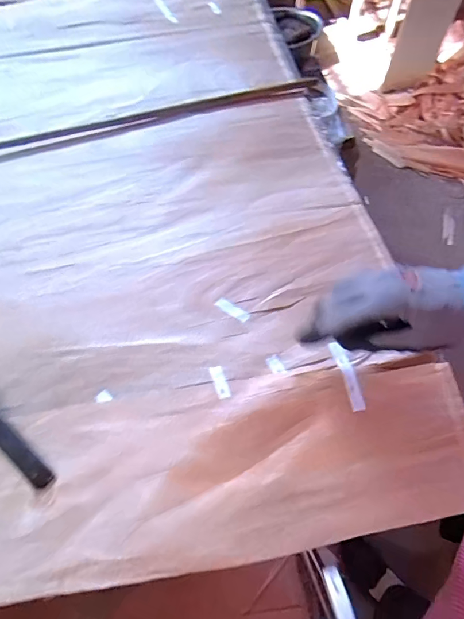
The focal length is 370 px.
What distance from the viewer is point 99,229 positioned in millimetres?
543

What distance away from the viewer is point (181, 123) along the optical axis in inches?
25.68

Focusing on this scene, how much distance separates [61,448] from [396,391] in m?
0.364

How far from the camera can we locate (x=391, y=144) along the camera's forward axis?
1725 millimetres

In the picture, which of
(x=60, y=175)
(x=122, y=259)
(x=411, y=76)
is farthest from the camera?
(x=411, y=76)

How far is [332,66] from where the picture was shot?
2131mm

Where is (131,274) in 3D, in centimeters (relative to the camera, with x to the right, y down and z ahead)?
(-13.4, -4.6, 49.9)

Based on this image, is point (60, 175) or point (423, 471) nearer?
point (423, 471)

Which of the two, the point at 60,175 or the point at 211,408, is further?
the point at 60,175

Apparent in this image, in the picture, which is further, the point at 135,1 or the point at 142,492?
the point at 135,1

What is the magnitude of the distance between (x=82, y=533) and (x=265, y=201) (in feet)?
1.547

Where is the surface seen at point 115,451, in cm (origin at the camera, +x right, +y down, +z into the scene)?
(-12.3, 14.9, 39.3)

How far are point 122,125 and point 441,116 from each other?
5.575 ft

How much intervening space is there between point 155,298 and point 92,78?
54.5cm

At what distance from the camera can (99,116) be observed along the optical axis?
0.687 metres

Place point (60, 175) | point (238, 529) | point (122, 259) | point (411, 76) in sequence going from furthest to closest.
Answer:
point (411, 76) → point (60, 175) → point (122, 259) → point (238, 529)

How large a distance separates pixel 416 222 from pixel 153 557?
5.084 feet

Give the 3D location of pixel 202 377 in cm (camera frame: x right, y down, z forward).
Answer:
(-3.3, 7.7, 42.3)

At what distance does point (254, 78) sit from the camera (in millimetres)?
720

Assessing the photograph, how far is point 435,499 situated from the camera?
14.27 inches

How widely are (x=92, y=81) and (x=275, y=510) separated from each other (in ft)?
2.649

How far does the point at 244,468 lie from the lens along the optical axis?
1.253ft

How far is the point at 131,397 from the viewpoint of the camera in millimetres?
416
